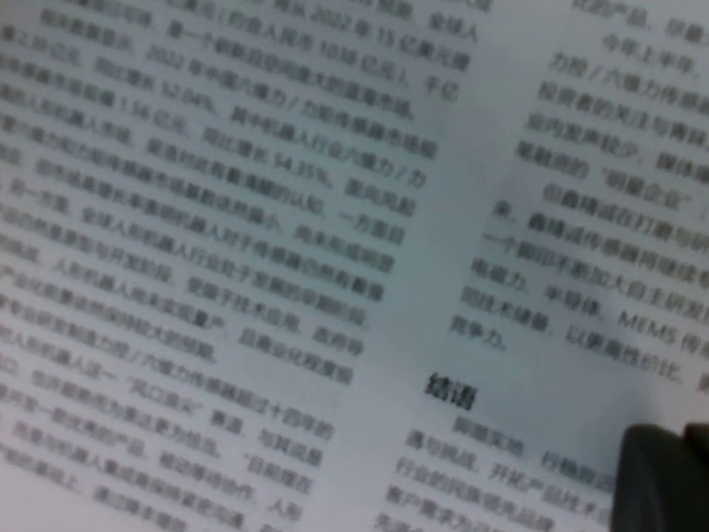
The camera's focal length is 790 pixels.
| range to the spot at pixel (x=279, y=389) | 13.8 cm. |
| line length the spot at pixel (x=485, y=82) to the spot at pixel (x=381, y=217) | 2.8 cm. |
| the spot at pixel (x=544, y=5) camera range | 13.2 cm. |
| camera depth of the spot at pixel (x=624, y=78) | 13.0 cm. |
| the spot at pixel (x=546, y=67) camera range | 13.2 cm. |
